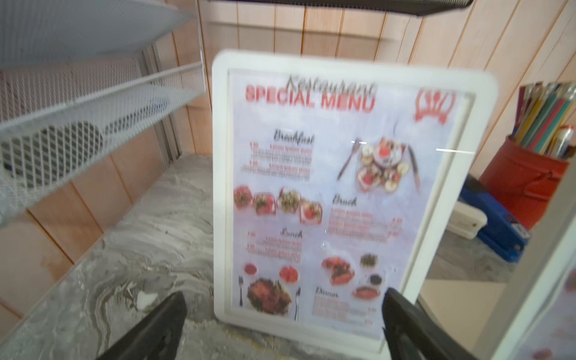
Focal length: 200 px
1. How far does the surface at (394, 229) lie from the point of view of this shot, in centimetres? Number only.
14.0
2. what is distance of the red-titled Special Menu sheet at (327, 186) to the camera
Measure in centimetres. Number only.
14.0
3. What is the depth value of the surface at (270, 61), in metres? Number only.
0.125
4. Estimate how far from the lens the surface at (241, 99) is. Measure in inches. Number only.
5.3
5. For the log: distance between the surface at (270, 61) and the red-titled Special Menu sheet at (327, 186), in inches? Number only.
3.3
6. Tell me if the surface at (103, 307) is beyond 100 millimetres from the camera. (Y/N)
Y
